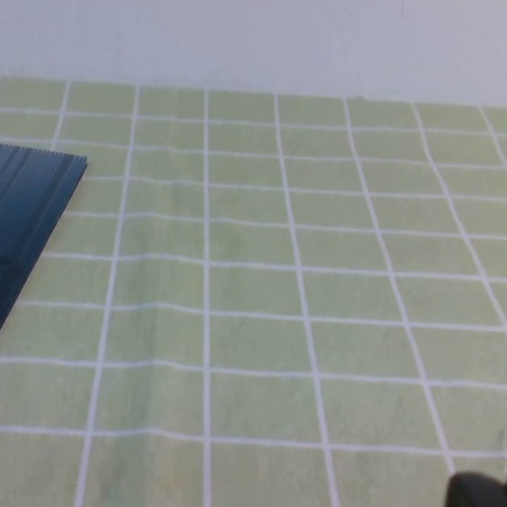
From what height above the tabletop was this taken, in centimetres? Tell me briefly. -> It's 24.2 cm up.
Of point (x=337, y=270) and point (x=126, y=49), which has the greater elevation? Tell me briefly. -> It's point (x=126, y=49).
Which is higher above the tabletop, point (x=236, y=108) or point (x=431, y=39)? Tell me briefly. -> It's point (x=431, y=39).
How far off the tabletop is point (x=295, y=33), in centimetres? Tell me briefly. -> Its height is 4.4 cm.
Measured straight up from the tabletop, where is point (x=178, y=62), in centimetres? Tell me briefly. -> It's 1.7 cm up.
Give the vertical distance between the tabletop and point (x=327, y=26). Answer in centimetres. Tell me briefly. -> Its height is 5.0 cm.
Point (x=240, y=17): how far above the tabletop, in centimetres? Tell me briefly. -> Its height is 5.3 cm.
